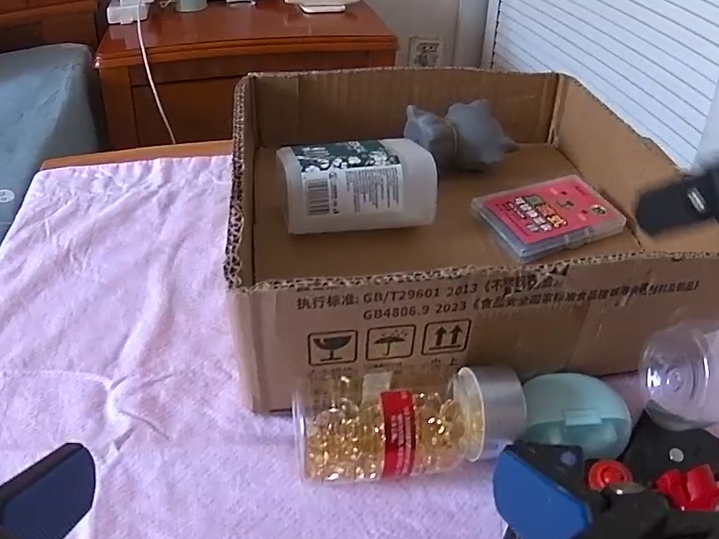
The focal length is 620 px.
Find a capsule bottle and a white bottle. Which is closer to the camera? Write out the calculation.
Capsule bottle: pixel (402, 423), depth ≈ 22.5 cm
White bottle: pixel (354, 185), depth ≈ 32.1 cm
Depths: 22.5 < 32.1
Closer: capsule bottle
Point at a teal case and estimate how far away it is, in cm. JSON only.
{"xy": [575, 410], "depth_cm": 24.7}
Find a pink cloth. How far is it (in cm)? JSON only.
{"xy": [119, 327], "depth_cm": 32.3}
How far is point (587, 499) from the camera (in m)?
0.096
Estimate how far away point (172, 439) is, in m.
0.266
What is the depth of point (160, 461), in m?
0.258
